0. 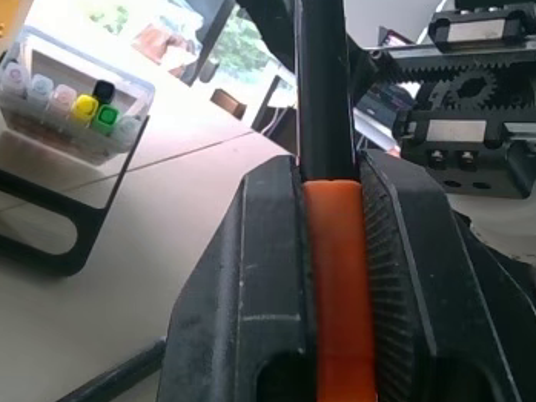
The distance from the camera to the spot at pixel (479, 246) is 7 cm.
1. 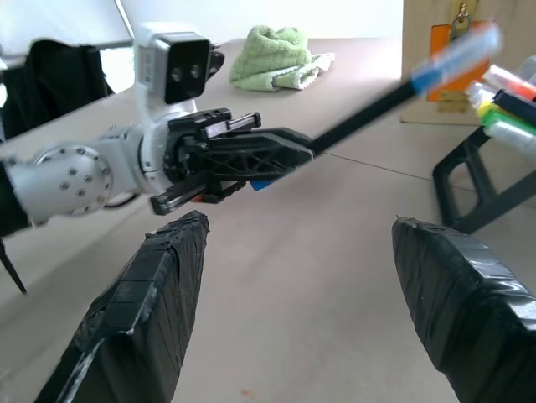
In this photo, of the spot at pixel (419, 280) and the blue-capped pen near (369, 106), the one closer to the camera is the spot at pixel (419, 280).
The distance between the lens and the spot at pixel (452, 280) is 7 cm.
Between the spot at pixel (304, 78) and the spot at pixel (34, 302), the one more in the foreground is the spot at pixel (34, 302).
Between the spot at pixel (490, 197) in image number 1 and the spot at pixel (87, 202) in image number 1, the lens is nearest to the spot at pixel (490, 197) in image number 1.
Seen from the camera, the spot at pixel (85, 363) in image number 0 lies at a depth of 25 cm.
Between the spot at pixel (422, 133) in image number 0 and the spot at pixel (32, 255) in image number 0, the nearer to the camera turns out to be the spot at pixel (422, 133) in image number 0.
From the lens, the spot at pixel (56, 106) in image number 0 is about 27 cm away.
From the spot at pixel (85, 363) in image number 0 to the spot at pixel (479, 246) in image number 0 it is 21 cm.
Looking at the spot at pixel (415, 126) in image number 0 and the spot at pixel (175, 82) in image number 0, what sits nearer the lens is the spot at pixel (415, 126) in image number 0.
